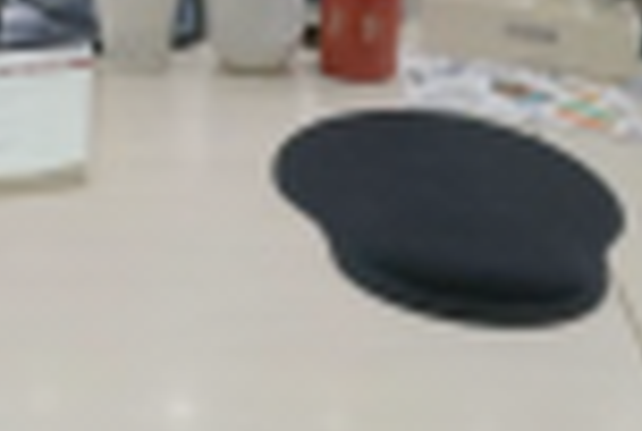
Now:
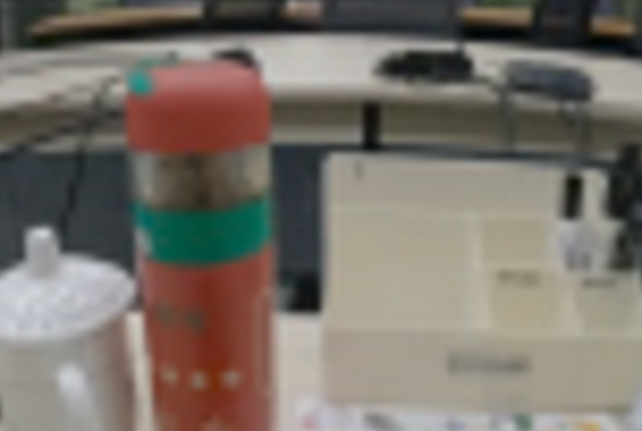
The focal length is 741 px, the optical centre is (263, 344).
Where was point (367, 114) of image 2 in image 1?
out of view
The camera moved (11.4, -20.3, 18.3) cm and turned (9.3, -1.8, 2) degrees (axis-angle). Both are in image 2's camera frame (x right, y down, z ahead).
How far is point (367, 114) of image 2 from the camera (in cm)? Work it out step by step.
In image 1: out of view, so can't triangulate
Depth by eye ≈ 144.2 cm
